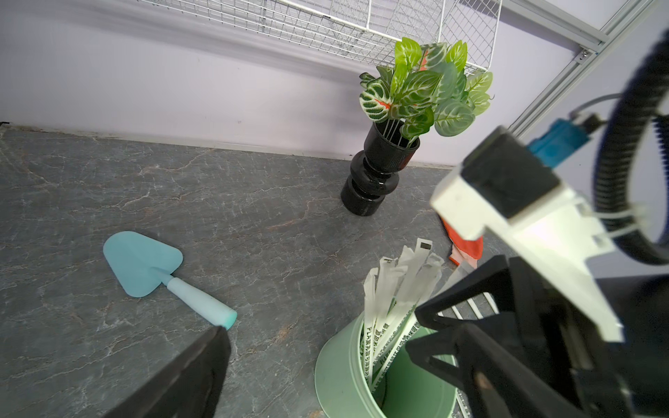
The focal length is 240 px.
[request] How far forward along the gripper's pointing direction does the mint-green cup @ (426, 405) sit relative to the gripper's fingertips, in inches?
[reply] ~2.4 in
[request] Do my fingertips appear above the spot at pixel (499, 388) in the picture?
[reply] yes
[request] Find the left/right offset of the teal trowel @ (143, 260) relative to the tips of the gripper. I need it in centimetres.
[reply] left by 27.1 cm
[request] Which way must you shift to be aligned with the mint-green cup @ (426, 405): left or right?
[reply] right
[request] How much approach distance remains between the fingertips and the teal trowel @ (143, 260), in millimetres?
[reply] ~198 mm
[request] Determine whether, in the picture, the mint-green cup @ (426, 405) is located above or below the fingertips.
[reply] below
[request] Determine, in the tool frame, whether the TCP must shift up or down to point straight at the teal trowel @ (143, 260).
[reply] down
